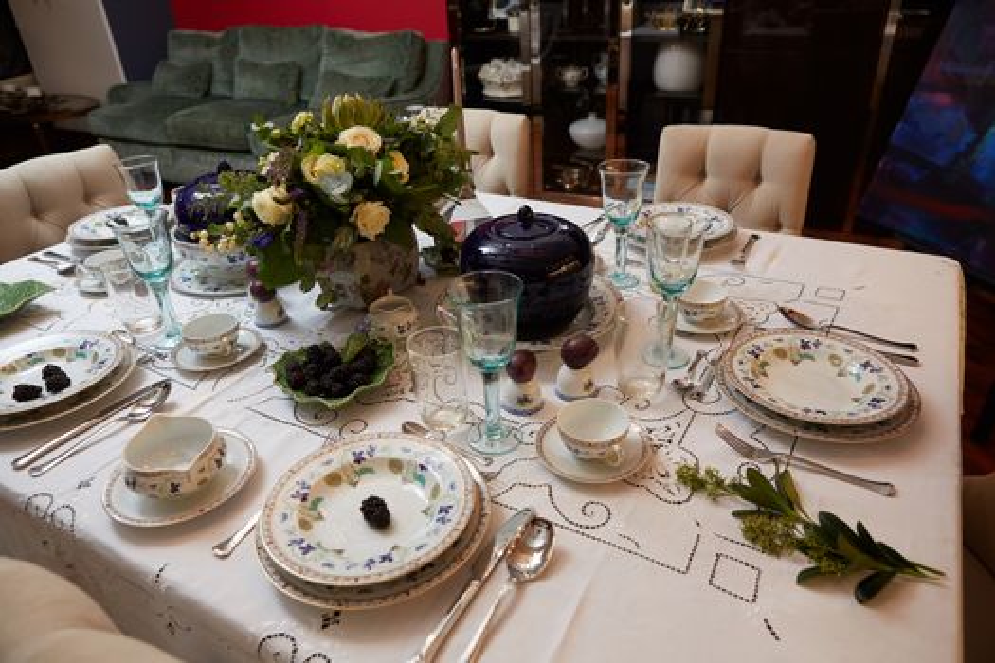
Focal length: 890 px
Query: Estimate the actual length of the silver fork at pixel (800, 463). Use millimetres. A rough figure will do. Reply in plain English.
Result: From one end to the other, the silver fork at pixel (800, 463) is roughly 212 millimetres.
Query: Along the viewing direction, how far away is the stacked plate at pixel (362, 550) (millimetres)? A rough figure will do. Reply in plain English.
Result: The depth of the stacked plate at pixel (362, 550) is 872 millimetres.
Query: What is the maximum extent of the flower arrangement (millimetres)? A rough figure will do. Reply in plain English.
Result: At full length, the flower arrangement measures close to 344 millimetres.
